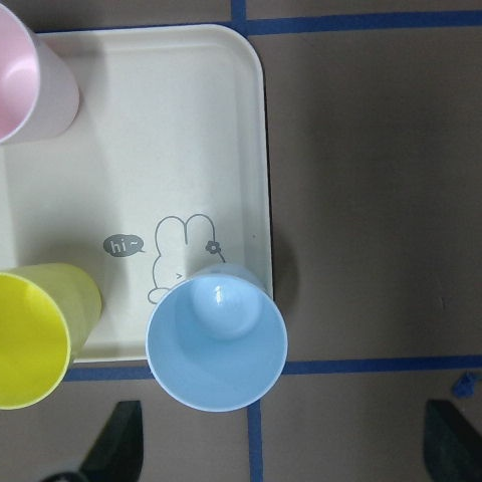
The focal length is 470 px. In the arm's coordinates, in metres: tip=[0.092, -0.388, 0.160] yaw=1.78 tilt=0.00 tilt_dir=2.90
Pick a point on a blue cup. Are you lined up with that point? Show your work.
Blue cup: pixel (217, 341)
Spot straight below the gripper: (275, 326)
Gap right in the image ~ -0.039 m
Gap up in the image ~ -0.030 m
Image right, in the arm's axes = (cos(yaw), sin(yaw)) = (cos(1.78), sin(1.78)) = (-0.208, 0.978)
Image up, in the arm's axes = (-sin(yaw), cos(yaw)) = (-0.978, -0.208)
Move = gap right * image right + gap up * image up = -0.039 * (-0.208, 0.978) + (-0.030) * (-0.978, -0.208) = (0.037, -0.032) m
Target = tip + move = (0.092, -0.388) + (0.037, -0.032) = (0.129, -0.420) m
Length of the move = sqrt(0.037**2 + (-0.032)**2) = 0.049 m
Lined up (within 0.02 m)? 0.049 >= 0.02, so no
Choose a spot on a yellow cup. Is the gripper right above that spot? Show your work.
Yellow cup: pixel (3, 337)
Spot straight below the gripper: (275, 326)
Gap right in the image ~ -0.173 m
Gap up in the image ~ -0.014 m
Image right, in the arm's axes = (cos(yaw), sin(yaw)) = (cos(1.78), sin(1.78)) = (-0.208, 0.978)
Image up, in the arm's axes = (-sin(yaw), cos(yaw)) = (-0.978, -0.208)
Move = gap right * image right + gap up * image up = -0.173 * (-0.208, 0.978) + (-0.014) * (-0.978, -0.208) = (0.050, -0.166) m
Target = tip + move = (0.092, -0.388) + (0.050, -0.166) = (0.142, -0.554) m
Length of the move = sqrt(0.050**2 + (-0.166)**2) = 0.173 m
Lined up (within 0.02 m)? 0.173 >= 0.02, so no
